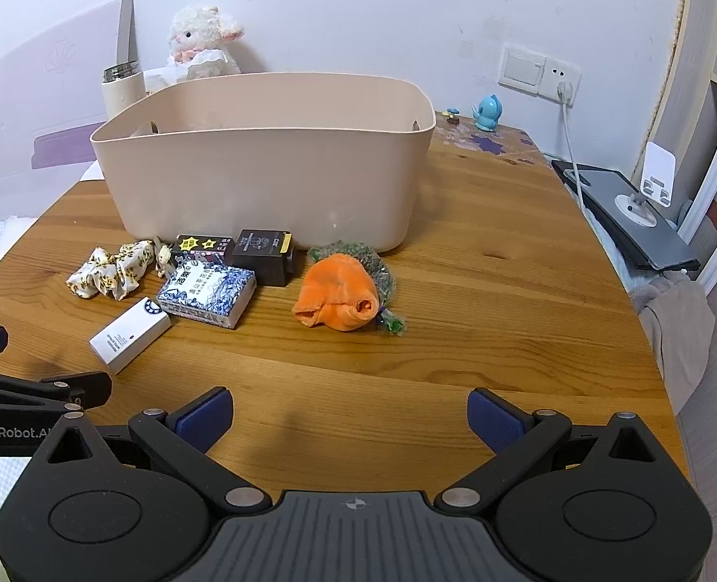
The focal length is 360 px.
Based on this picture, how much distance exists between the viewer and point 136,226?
0.969 ft

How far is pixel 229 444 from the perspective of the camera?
0.636ft

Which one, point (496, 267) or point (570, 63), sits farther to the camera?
point (570, 63)

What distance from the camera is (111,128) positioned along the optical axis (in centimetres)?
27.1

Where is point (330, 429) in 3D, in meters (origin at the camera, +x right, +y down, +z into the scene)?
(-0.017, 0.083, 0.208)

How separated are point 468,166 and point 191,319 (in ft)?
1.354

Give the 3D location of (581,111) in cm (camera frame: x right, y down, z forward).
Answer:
(48.1, -39.6, 61.8)

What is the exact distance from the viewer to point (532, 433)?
0.078 m

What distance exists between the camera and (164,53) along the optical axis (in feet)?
2.006

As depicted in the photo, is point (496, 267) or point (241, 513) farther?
point (496, 267)

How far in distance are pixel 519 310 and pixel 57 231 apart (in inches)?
20.40

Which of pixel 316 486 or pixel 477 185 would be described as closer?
pixel 316 486

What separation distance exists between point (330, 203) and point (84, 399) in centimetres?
21.3

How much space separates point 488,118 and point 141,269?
0.621 meters

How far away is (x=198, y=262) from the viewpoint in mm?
273

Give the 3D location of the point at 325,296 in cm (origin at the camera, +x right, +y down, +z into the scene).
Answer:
(-2.3, 0.4, 25.3)

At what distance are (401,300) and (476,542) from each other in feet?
0.810

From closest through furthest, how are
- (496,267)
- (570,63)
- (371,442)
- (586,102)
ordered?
(371,442)
(496,267)
(570,63)
(586,102)

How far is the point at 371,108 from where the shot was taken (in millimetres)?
393

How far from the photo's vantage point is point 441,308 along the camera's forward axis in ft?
0.933

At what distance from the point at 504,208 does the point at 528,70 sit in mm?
421

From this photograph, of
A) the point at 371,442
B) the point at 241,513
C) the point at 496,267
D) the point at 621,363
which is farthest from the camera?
the point at 496,267

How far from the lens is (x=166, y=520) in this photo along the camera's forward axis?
0.145ft
